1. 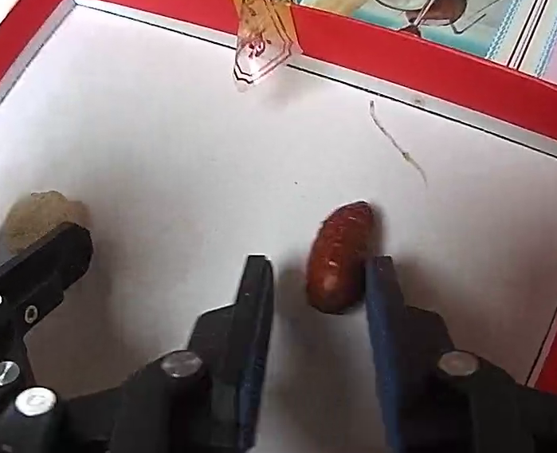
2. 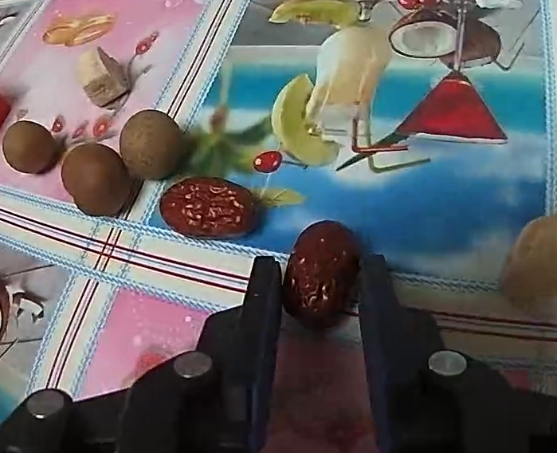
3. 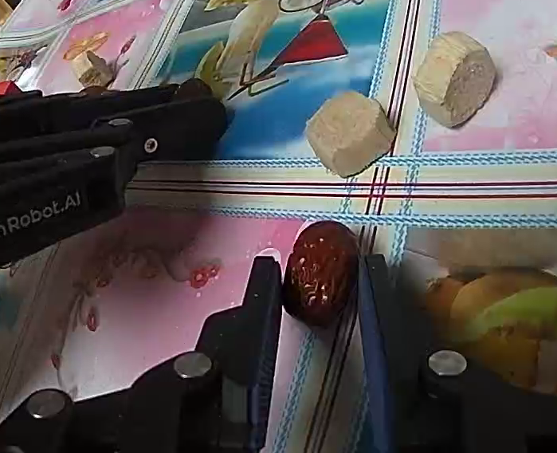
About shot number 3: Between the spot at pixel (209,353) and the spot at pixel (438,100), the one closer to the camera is the spot at pixel (209,353).
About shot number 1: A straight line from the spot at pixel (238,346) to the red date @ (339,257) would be 45 millimeters long.
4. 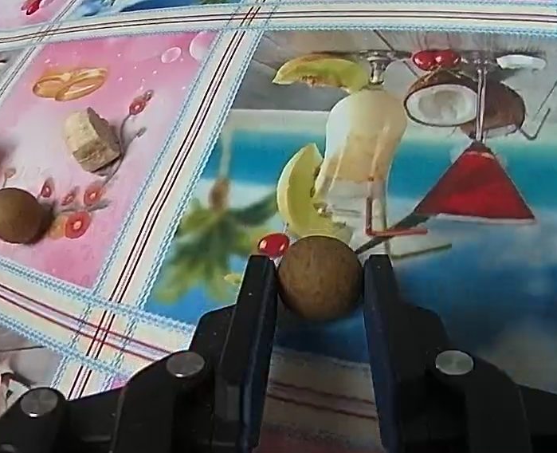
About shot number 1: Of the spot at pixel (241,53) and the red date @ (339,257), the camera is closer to the red date @ (339,257).
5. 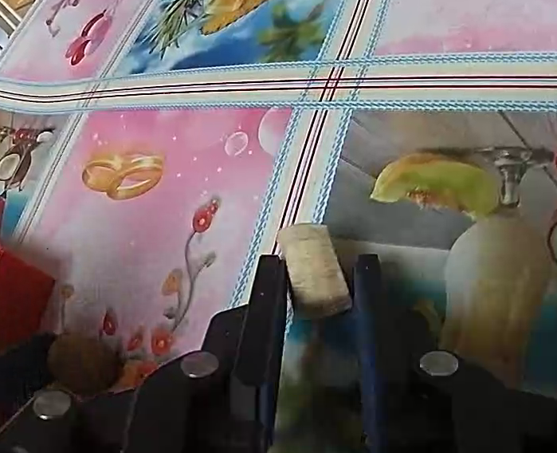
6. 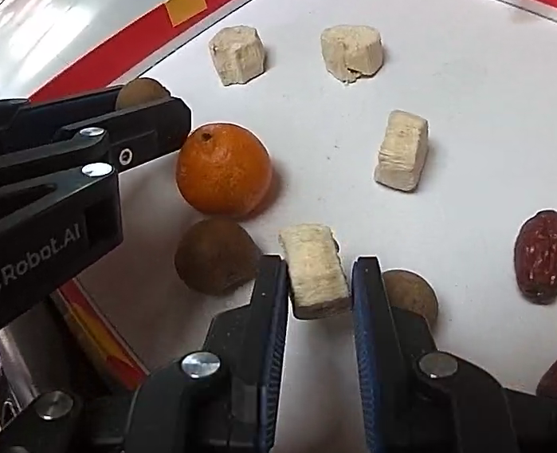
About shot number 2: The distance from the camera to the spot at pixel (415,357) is 85 millimeters.
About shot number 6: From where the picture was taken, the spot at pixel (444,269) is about 154 millimeters away.
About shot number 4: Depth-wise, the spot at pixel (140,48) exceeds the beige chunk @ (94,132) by 50 millimeters.
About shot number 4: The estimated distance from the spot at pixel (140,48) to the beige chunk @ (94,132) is 72 millimeters.
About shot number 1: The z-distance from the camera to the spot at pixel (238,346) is 91 millimeters.
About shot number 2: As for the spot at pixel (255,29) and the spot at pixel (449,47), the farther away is the spot at pixel (255,29).
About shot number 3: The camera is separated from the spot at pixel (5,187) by 103 millimeters.
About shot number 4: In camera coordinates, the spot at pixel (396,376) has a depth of 81 millimeters.
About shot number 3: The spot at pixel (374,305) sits 101 millimeters from the camera.
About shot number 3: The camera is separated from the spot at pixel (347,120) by 145 millimeters.
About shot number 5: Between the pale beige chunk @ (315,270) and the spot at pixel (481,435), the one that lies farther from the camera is the pale beige chunk @ (315,270).
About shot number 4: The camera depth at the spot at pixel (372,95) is 167 millimeters.
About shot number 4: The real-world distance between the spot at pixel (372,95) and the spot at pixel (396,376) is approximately 113 millimeters.
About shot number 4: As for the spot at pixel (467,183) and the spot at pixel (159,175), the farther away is the spot at pixel (159,175).
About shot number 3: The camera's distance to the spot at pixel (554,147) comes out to 122 millimeters.
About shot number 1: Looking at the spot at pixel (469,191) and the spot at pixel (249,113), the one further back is the spot at pixel (249,113).
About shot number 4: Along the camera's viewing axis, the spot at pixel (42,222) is 180 millimeters out.
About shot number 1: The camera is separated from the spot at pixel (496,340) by 119 millimeters.
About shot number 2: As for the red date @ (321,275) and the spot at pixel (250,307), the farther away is the red date @ (321,275).
